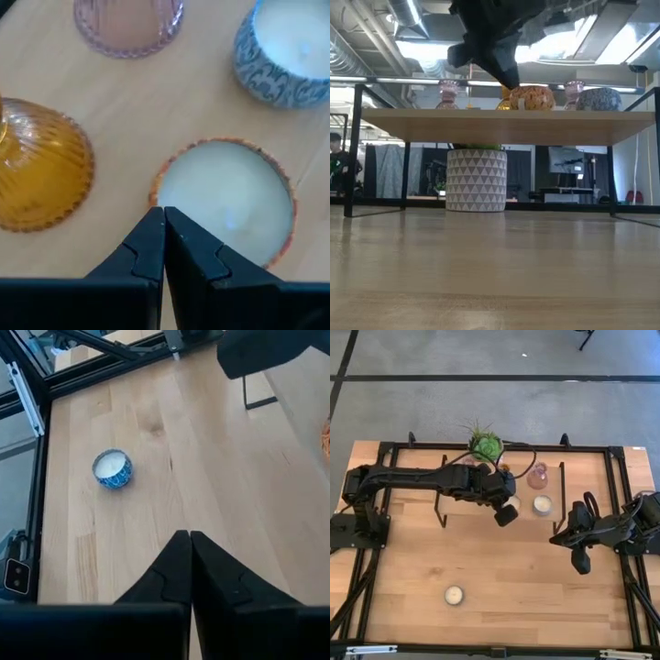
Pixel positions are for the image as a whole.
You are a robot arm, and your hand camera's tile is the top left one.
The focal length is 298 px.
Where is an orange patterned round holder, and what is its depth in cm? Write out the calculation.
Position in the image: (227, 198)
Edge pixels: (171, 157), (294, 226)
Span in the image = sqrt((294 - 171)**2 + (226 - 157)**2) = 141 px
True span ~ 5.7 cm
Depth = focal length * true span / span in the image = 298 * 5.7 / 141 = 12.0 cm
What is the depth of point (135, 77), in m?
0.175
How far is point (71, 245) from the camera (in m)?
0.152
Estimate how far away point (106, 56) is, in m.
0.179
